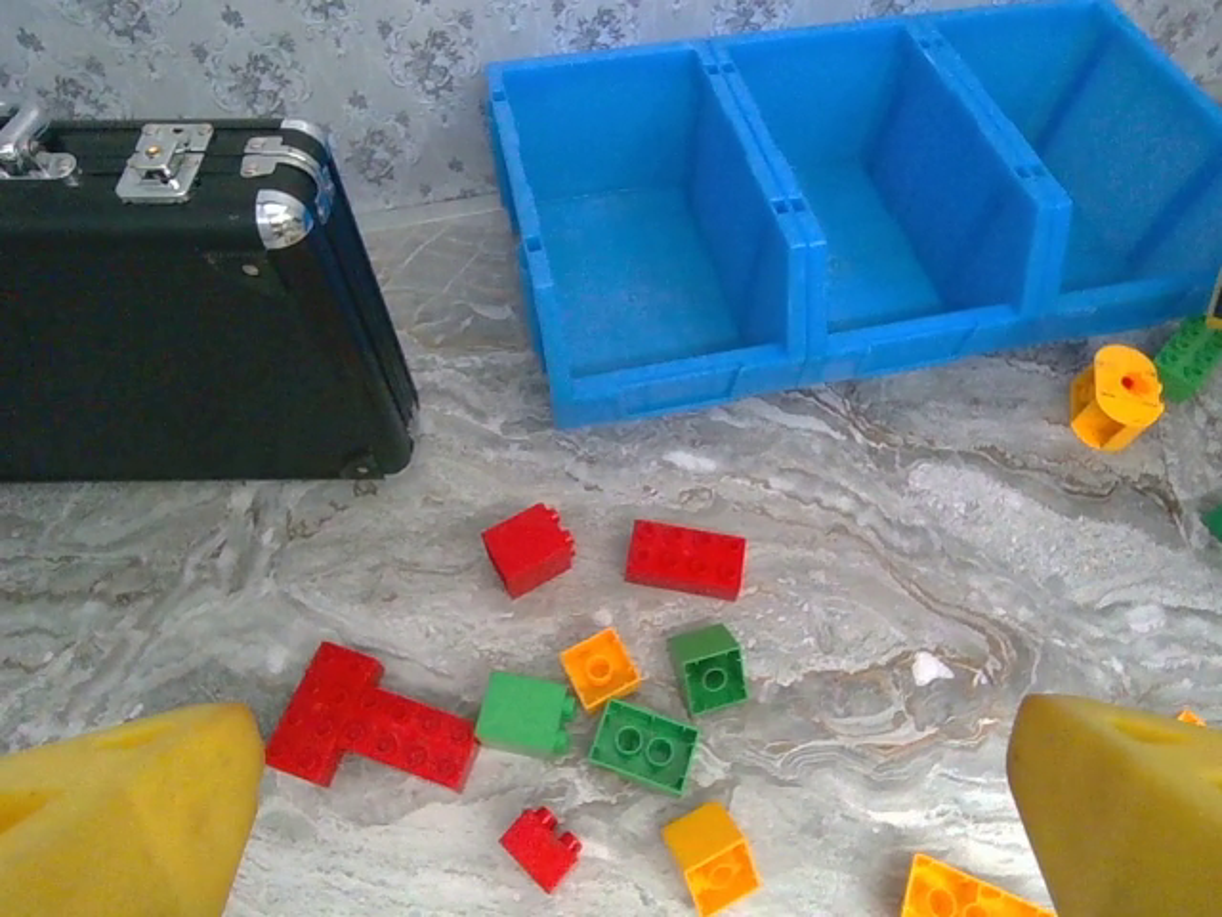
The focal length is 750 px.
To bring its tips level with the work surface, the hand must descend 30.7 centimetres.
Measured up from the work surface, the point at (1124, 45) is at 10.6 centimetres.
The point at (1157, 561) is 0.0 centimetres above the work surface.
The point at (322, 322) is 15.4 centimetres above the work surface.
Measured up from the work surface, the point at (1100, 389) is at 3.1 centimetres.
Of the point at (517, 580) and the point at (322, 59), the point at (517, 580) is lower.
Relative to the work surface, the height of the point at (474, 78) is 8.4 centimetres.
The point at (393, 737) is 2.0 centimetres above the work surface.
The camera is 40.5 centimetres above the work surface.
